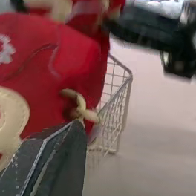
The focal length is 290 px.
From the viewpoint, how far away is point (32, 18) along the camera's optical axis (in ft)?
0.537

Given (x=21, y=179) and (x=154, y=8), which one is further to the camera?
(x=154, y=8)

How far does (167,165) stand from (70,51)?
242 mm

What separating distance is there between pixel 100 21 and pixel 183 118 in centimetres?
27.4

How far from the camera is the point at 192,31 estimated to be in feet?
0.777

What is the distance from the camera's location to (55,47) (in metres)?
0.159

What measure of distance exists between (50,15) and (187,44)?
0.115 m

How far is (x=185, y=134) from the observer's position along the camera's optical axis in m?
0.410

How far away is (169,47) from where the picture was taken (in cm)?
24.6

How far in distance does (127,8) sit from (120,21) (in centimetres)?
1.2

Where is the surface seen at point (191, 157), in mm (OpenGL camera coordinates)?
(121, -77, -366)

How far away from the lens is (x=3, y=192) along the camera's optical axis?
0.063m

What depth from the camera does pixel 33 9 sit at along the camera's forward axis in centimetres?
19.7

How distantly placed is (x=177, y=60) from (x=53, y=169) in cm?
20.6

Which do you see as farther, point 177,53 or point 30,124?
point 177,53

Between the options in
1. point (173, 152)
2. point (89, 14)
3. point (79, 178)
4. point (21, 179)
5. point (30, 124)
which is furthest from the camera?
point (173, 152)

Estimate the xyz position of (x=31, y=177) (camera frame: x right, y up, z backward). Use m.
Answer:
(-0.014, -0.017, -0.066)

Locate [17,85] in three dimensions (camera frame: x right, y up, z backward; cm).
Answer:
(-3.9, 0.6, -15.1)

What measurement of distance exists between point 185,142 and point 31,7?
0.284 metres

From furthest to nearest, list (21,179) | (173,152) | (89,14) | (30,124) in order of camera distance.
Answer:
(173,152) → (89,14) → (30,124) → (21,179)

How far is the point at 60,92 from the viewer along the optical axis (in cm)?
15.7

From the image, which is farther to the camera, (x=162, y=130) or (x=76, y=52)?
(x=162, y=130)

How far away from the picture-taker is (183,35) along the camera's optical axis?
0.242 m
